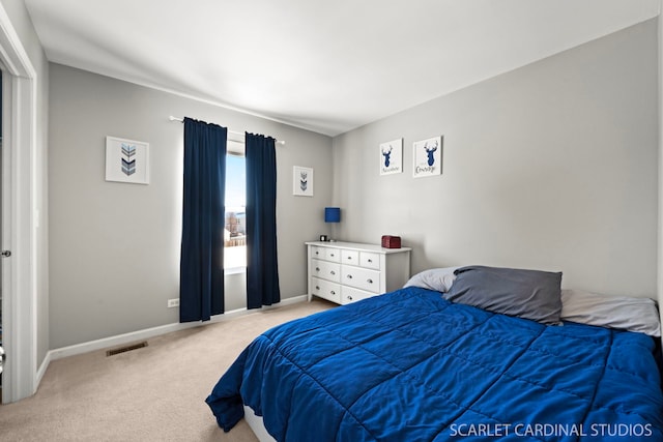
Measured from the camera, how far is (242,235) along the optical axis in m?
3.62

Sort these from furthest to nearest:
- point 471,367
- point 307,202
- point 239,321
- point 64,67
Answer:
1. point 307,202
2. point 239,321
3. point 64,67
4. point 471,367

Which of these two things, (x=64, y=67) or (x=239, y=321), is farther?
(x=239, y=321)

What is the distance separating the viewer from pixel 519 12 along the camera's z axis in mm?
1868

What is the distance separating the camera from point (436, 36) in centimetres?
211

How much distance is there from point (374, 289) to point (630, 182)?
228 centimetres

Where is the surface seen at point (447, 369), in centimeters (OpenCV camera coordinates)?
(51, 66, 125)

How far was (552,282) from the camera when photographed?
201cm

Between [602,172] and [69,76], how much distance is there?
4.46m

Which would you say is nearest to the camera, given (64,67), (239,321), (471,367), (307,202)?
(471,367)

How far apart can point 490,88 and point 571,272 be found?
1.79m

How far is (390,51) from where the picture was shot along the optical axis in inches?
90.4

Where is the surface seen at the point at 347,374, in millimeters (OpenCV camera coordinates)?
(67, 644, 1185)

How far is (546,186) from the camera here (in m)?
2.37

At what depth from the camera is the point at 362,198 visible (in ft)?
13.2

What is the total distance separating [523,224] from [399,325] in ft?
5.31

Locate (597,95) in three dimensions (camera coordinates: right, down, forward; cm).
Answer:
(201, -95, 214)

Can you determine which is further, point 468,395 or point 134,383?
point 134,383

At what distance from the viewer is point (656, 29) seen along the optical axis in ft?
6.24

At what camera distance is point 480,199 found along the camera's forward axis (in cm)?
279

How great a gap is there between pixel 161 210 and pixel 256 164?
3.96 feet

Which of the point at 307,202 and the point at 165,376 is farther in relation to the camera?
the point at 307,202

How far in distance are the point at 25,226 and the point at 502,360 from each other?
116 inches
